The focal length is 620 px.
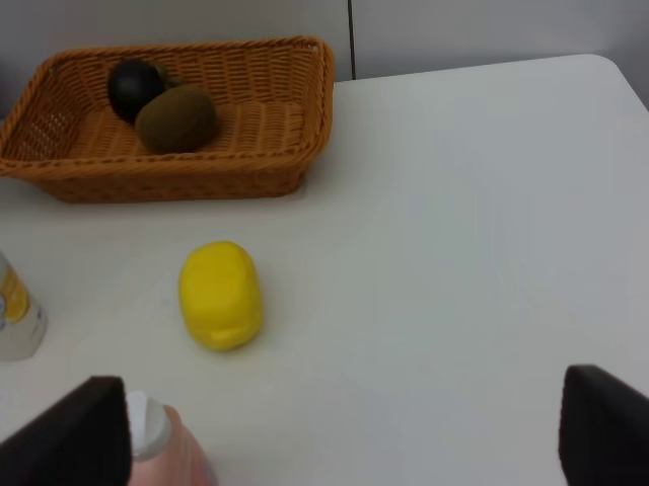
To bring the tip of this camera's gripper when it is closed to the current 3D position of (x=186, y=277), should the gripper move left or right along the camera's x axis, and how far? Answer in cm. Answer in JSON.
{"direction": "left", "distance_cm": 9.8}

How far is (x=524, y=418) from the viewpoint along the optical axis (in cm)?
39.6

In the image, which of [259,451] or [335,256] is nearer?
[259,451]

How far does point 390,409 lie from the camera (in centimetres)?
40.7

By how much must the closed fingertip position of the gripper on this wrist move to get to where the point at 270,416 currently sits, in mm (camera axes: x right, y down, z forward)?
(-40, 85, 290)

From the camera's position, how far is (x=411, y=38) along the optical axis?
2.145 ft

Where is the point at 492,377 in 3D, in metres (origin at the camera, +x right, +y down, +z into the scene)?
(0.111, 0.089, 0.416)

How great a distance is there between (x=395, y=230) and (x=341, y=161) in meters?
0.101

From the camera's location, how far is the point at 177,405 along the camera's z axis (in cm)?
42.1

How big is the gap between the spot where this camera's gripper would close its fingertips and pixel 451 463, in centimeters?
29.1

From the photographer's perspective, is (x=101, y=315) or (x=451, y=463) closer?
(x=451, y=463)

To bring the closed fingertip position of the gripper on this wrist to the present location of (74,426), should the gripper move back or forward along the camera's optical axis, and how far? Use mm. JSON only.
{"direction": "back", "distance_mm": 23}

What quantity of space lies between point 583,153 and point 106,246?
0.424 meters

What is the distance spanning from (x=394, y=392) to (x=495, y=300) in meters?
0.107

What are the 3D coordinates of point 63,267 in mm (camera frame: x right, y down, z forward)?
(-217, 20, 512)

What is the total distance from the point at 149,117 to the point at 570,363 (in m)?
0.405

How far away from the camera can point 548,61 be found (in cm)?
65.4

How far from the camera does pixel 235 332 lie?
42.0cm

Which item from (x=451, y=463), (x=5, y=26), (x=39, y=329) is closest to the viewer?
(x=451, y=463)

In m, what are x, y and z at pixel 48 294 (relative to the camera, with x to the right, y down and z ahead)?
(-0.221, 0.040, 0.495)

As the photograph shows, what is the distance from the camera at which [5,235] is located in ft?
1.771

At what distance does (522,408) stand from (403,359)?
0.083 metres

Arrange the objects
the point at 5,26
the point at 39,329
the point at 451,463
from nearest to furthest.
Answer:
1. the point at 451,463
2. the point at 39,329
3. the point at 5,26

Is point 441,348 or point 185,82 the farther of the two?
point 185,82

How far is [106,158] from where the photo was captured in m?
0.509

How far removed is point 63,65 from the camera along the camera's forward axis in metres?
0.621

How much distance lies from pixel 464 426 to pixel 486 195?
8.36 inches
